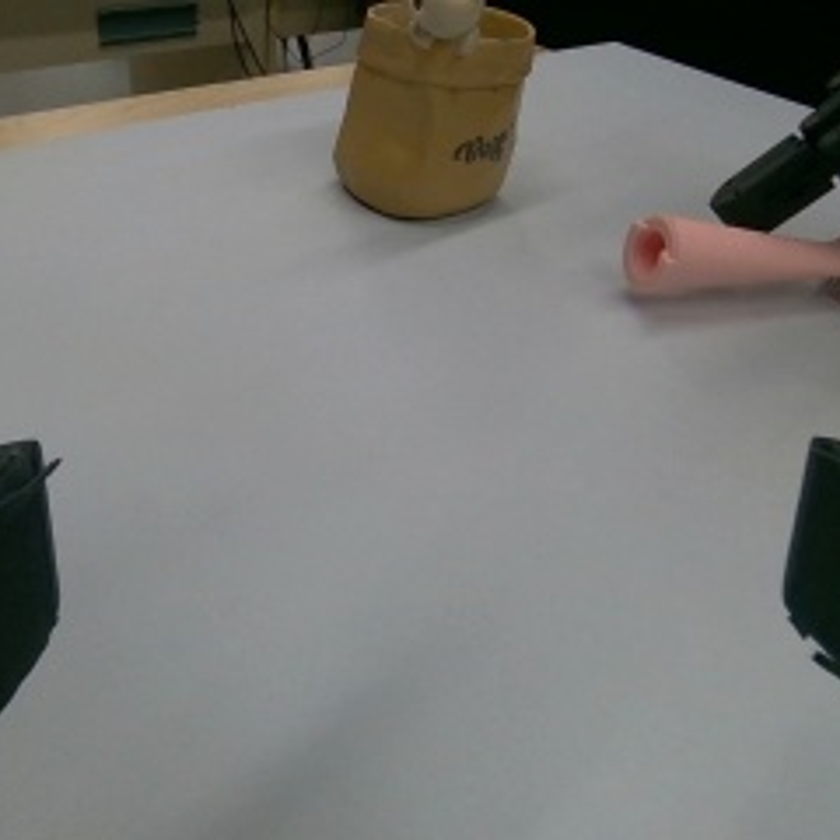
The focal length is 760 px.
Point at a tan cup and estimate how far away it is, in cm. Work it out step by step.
Location: (425, 148)
Endpoints: (350, 92), (514, 127)
Size in pixels = √((514 - 350)² + (127 - 92)²) = 168 px
Real size ≈ 7.5 cm
Distance from the camera = focal length × real size / size in pixels = 760 × 7.5 / 168 = 33.9 cm
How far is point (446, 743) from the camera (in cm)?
16.0
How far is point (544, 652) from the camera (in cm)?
17.9
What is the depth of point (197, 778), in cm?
14.9
